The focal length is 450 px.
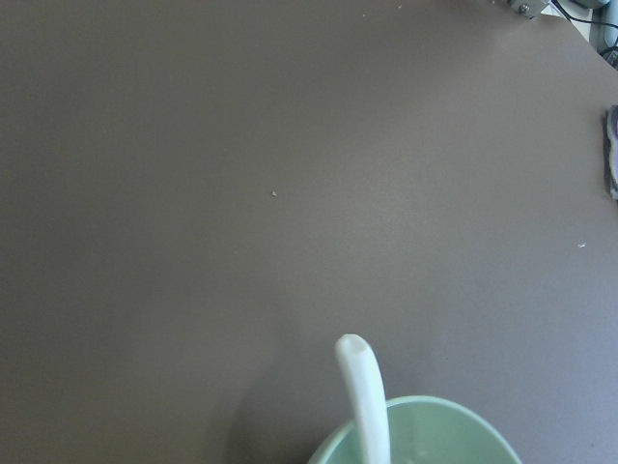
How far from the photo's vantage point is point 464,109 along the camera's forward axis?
40.3 cm

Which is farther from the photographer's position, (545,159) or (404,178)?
(545,159)

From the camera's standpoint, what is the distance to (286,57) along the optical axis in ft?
1.128

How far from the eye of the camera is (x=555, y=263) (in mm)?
377

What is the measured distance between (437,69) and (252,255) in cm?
25.9

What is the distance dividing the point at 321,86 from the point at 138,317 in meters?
0.216

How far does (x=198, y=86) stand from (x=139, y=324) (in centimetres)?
16.3

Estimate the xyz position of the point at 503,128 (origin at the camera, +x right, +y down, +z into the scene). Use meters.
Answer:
(0.179, -0.098, 0.415)

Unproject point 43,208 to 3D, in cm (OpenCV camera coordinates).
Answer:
(-14.3, -1.4, 24.2)

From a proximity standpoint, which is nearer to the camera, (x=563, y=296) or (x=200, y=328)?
(x=200, y=328)

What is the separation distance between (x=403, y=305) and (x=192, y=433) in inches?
6.07

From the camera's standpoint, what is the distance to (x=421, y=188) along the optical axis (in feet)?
1.149

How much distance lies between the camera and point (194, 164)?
0.285 m

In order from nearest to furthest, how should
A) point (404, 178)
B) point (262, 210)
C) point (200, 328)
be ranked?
point (200, 328) → point (262, 210) → point (404, 178)

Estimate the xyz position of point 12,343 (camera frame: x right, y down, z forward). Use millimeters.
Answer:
(-143, 52, 216)

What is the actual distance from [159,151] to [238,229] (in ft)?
0.226

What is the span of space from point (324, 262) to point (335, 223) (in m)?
0.030

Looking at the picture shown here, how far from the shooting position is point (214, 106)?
1.000 feet

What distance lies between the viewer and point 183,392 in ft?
0.775

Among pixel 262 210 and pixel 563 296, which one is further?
pixel 563 296

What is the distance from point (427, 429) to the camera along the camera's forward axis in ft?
0.838

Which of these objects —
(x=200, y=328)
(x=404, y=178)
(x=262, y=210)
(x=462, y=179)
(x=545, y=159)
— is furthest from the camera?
(x=545, y=159)

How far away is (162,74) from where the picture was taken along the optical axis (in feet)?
0.976
